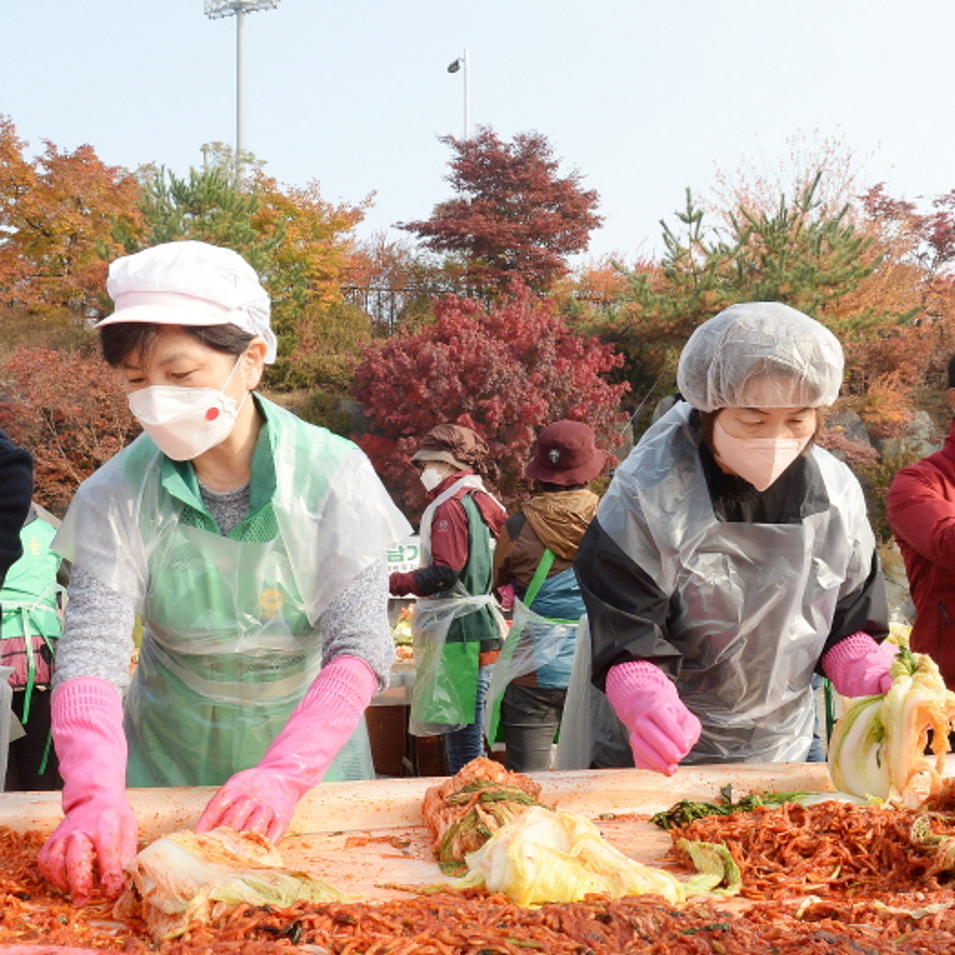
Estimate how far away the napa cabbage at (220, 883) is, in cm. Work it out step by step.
Edges: (148, 931), (338, 889)
Physical size: about 34.2 cm
Apparent size = sqrt((338 - 148)^2 + (931 - 889)^2) = 195 px
Focal length: about 1080 px
Depth = focal length * physical size / apparent size = 1080 * 34.2 / 195 = 189.4 cm
